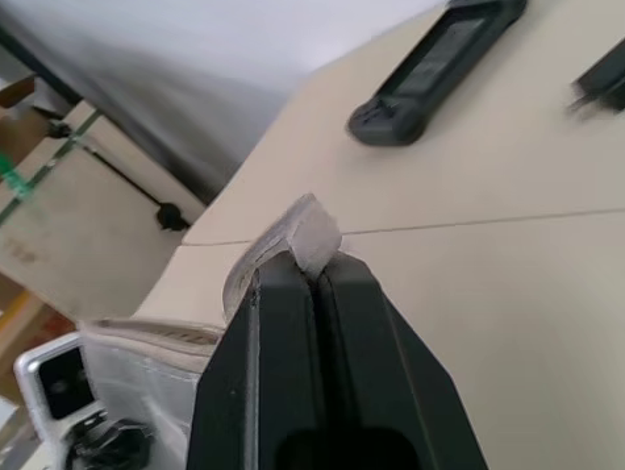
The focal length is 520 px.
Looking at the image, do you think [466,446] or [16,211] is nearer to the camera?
[466,446]

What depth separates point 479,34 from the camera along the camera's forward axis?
50.3 cm

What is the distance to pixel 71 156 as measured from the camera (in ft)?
3.633

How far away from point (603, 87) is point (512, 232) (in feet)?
0.361

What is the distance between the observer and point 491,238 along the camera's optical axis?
34.4cm

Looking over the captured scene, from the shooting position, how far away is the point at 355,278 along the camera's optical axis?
8.0cm

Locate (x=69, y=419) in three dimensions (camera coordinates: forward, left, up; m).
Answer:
(0.323, 0.156, -0.118)

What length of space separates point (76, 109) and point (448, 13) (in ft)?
2.826

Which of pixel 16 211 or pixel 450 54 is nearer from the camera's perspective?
pixel 450 54

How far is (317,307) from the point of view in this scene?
0.079 m

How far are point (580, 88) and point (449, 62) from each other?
167 mm

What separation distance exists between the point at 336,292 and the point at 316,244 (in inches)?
0.70

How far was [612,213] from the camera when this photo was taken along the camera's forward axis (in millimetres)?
289

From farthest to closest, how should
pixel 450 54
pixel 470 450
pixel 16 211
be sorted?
pixel 16 211 > pixel 450 54 > pixel 470 450

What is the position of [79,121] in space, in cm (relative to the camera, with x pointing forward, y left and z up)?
(111.1, 51.7, 25.1)

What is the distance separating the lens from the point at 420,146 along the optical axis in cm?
48.7

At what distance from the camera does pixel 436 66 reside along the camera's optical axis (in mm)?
510

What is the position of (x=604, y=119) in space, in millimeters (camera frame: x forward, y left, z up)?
(336, -184, 74)

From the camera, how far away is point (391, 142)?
0.512 metres

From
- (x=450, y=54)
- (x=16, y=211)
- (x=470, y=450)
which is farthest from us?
(x=16, y=211)

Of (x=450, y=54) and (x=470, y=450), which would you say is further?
(x=450, y=54)

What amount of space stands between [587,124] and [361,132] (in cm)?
23.9

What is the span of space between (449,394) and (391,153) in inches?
18.68
